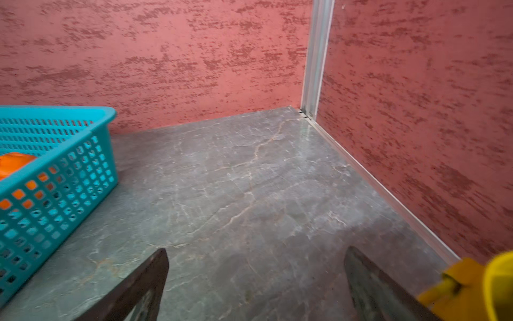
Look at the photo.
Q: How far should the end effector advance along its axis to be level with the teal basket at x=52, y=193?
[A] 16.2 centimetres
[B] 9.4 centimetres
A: B
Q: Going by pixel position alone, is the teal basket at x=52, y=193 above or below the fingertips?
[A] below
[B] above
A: B
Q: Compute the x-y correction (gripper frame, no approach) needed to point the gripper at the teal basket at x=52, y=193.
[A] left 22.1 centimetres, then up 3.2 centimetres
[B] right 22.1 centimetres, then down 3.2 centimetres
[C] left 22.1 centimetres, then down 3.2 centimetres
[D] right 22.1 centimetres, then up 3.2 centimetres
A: C
